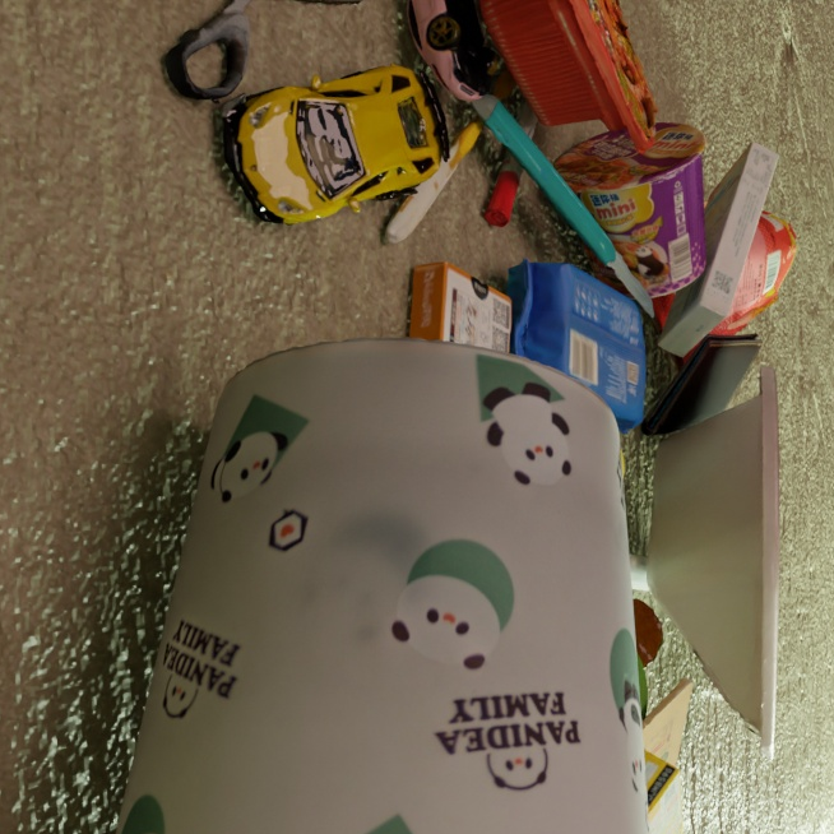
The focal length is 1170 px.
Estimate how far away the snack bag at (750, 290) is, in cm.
101.4
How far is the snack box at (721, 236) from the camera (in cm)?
91.5
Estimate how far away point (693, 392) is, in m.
0.961
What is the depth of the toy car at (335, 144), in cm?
61.4
